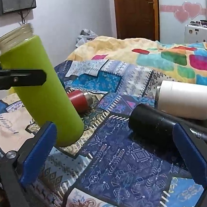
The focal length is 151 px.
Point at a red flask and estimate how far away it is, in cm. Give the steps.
Location: (79, 98)
Opposite edges: (76, 89), (89, 110)
Size in pixels = sqrt((89 - 76)^2 + (110 - 89)^2) = 25 px
Physical size: about 6.3 cm
Depth = focal length * physical size / size in pixels = 151 * 6.3 / 25 = 38.1 cm
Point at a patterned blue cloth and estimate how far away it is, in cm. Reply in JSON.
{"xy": [130, 165], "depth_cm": 23.6}
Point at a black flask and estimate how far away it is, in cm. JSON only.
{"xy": [167, 126], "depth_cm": 24.1}
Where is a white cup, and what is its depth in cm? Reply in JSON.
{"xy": [185, 99], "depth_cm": 29.8}
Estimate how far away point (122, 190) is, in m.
0.191
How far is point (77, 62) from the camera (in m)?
0.850
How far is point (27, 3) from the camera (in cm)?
108.0
